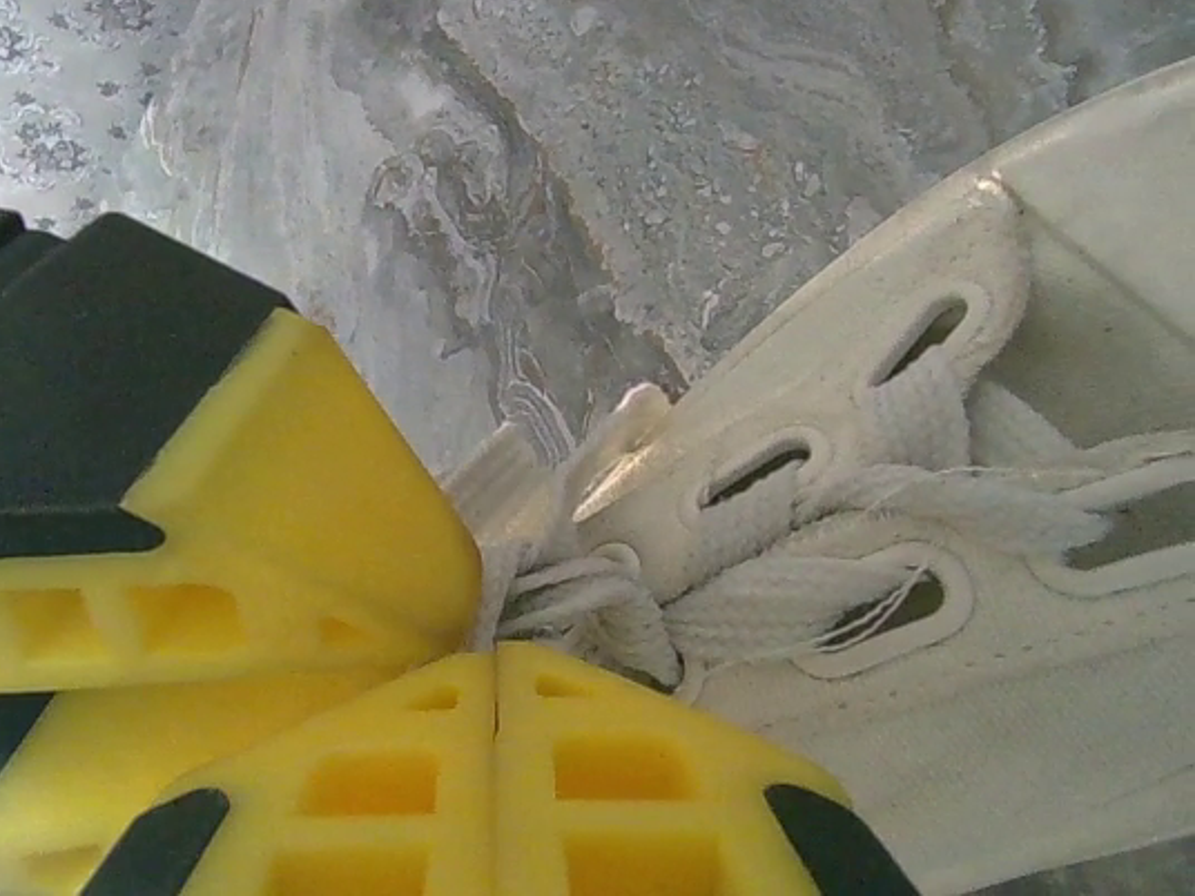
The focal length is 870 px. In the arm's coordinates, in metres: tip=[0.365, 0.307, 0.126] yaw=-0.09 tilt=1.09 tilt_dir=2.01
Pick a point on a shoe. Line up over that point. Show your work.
Shoe: pixel (928, 718)
Spot straight below the gripper: (673, 703)
Error right in the picture ≈ 0.028 m
Error up in the picture ≈ -0.003 m
Picture right, in the arm's axes = (cos(yaw), sin(yaw)) = (cos(-0.09), sin(-0.09)) = (0.996, -0.090)
Picture up, in the arm's axes = (-sin(yaw), cos(yaw)) = (0.090, 0.996)
Move = error right * picture right + error up * picture up = 0.028 * (0.996, -0.090) + (-0.003) * (0.090, 0.996) = (0.028, -0.006) m
New position = tip + move = (0.365, 0.307) + (0.028, -0.006) = (0.393, 0.301) m
Distance to move = sqrt(0.028^2 + (-0.006)^2) = 0.029 m
Lined up before moving (within 0.02 m)? 0.029 >= 0.02, so no
